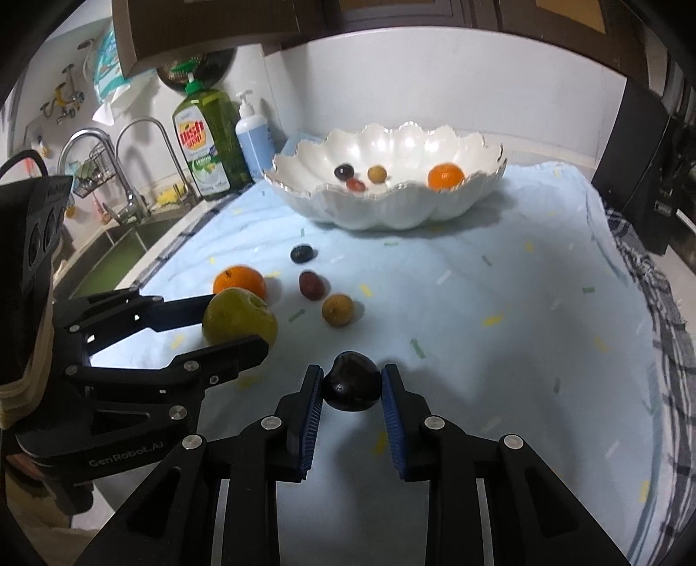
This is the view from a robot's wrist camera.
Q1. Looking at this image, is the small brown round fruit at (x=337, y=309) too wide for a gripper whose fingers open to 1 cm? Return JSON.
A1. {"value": true}

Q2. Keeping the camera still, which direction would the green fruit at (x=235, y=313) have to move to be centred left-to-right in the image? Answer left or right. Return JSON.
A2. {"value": "right"}

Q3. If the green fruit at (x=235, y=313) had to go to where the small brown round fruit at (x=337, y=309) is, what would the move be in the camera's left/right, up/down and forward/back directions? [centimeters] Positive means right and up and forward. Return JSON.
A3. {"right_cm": 5.5, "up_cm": 0.1, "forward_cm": 4.2}

